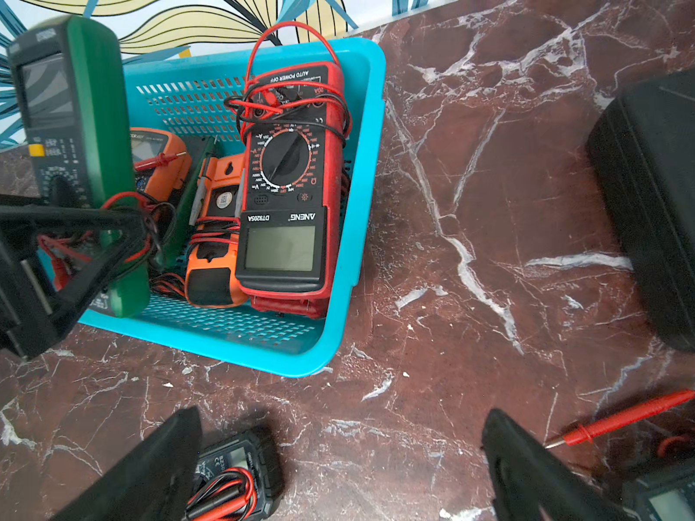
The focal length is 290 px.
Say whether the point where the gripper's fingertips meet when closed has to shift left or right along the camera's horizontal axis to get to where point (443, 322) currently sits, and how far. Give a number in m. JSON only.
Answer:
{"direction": "right", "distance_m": 0.092}

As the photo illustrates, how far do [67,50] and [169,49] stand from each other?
1.067 ft

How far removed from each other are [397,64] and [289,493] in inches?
17.96

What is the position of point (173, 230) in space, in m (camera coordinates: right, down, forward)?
(-0.195, -0.032, 0.320)

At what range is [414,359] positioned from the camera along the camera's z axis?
276 millimetres

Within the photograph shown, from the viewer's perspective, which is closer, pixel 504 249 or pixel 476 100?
pixel 504 249

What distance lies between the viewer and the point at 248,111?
247 mm

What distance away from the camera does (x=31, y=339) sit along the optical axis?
144mm

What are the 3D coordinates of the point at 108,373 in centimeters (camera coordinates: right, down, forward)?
(-29.5, 13.0, 35.0)

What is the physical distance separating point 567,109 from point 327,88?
24.8cm

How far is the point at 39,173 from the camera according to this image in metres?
0.19

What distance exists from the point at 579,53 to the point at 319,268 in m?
0.35

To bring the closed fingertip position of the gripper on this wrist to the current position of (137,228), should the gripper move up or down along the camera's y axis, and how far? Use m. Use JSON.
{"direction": "up", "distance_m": 0.071}

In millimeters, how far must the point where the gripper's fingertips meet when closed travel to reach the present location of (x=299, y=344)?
130

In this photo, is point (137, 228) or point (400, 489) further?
point (400, 489)

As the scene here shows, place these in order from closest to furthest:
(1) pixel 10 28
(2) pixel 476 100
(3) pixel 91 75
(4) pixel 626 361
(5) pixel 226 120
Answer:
(3) pixel 91 75 < (4) pixel 626 361 < (2) pixel 476 100 < (5) pixel 226 120 < (1) pixel 10 28

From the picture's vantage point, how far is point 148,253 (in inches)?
8.65

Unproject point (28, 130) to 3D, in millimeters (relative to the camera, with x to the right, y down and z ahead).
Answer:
(-217, -83, 189)

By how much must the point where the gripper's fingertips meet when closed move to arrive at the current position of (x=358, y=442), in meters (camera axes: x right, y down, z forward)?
(0.012, 0.105, 0.174)

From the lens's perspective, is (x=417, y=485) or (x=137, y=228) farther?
(x=417, y=485)

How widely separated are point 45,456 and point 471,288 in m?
0.52

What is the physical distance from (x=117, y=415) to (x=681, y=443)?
1.683ft

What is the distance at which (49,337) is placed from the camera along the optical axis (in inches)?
5.89

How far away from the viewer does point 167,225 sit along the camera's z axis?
0.32m

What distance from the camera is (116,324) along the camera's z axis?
233mm

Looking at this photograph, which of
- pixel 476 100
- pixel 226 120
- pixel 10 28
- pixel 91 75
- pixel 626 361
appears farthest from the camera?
pixel 10 28

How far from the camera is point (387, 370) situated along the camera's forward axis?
279 millimetres
